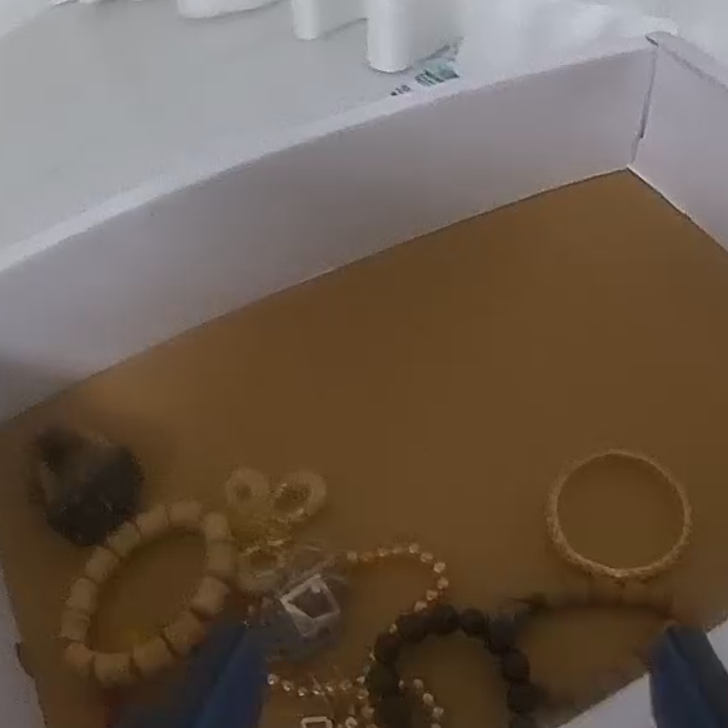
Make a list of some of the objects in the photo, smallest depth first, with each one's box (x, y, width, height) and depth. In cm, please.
gold bangle: [60, 500, 176, 188]; 29.3 cm
dark stone figurine: [34, 425, 109, 122]; 31.6 cm
brown bead bracelet: [519, 577, 158, 135]; 31.9 cm

